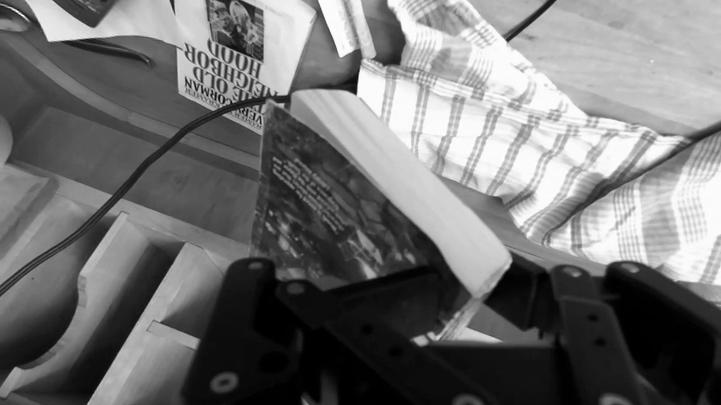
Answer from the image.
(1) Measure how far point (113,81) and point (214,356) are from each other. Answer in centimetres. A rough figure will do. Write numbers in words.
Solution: fifty-three centimetres
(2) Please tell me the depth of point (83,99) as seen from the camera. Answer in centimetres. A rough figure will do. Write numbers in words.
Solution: fifty-four centimetres
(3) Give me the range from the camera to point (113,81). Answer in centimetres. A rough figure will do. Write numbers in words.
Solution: fifty centimetres
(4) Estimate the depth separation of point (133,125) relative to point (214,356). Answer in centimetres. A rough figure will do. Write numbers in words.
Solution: forty-seven centimetres
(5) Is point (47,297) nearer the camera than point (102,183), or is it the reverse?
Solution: point (47,297)
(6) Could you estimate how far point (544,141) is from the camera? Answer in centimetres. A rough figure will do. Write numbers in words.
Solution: thirty-three centimetres
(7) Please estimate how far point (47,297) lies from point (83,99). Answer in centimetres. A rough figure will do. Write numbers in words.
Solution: twenty-seven centimetres
